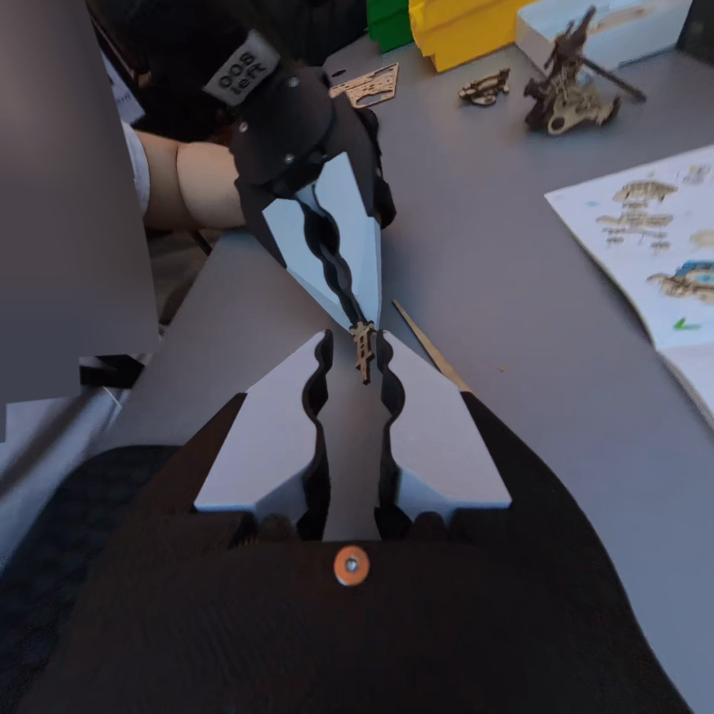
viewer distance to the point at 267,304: 0.269 m
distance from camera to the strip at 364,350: 0.157 m
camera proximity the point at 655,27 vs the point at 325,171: The point at 325,171
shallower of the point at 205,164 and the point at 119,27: The point at 119,27
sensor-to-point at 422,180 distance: 0.305 m
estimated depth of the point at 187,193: 0.345 m
